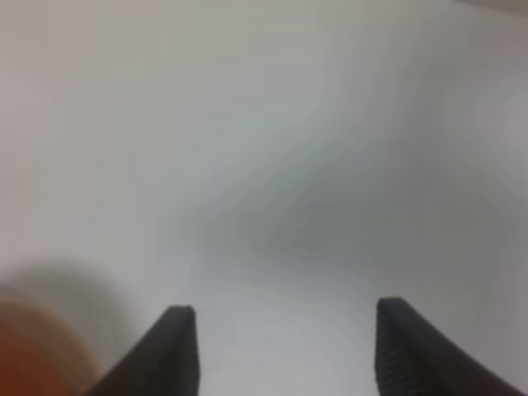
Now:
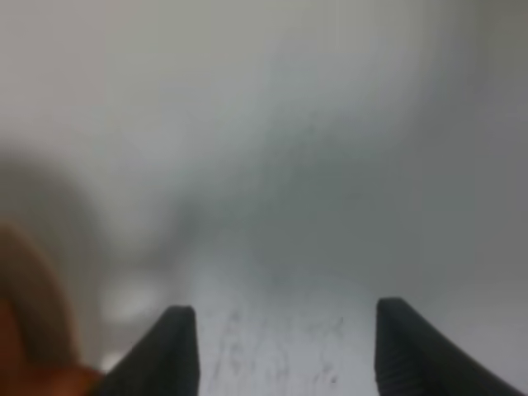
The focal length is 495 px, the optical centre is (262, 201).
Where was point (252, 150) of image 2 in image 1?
[265, 263]
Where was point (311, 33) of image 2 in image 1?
[308, 181]
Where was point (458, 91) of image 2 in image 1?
[410, 227]
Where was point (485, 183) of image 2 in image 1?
[431, 294]
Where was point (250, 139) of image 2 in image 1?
[263, 255]
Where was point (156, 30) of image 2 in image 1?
[198, 173]
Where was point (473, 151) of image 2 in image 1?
[422, 270]
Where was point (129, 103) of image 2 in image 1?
[177, 225]
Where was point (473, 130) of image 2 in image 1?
[422, 255]
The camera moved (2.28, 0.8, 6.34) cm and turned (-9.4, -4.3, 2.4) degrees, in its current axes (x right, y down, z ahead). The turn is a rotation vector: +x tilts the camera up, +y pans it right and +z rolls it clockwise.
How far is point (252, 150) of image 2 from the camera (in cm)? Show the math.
In image 1: (265, 263)
Lens distortion: small
Without the rotation = (265, 263) rotated by (9.4, 4.3, -2.4) degrees = (303, 181)
Disparity in x = 303 − 252 = 51 px
Pixels from centre = 303 − 262 = 41 px
Depth = (focal length × move right − pixels from centre × move ahead) ÷ disparity = (495 × 2.28 − 41 × 6.34) ÷ 51 = (1128.6 − 259.94) ÷ 51 = 868.66 ÷ 51 = 17.0 cm
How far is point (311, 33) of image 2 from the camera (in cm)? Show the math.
In image 1: (308, 181)
Lens distortion: small
Without the rotation = (308, 181) rotated by (9.4, 4.3, -2.4) degrees = (345, 95)
Disparity in y = 95 − 33 = 62 px
Pixels from centre = 95 − 201 = -106 px
Depth = (focal length × move down − pixels from centre × move ahead) ÷ disparity = (495 × 0.8 − (-106) × 6.34) ÷ 62 = (396 − (-672.04)) ÷ 62 = 1068.04 ÷ 62 = 17.2 cm
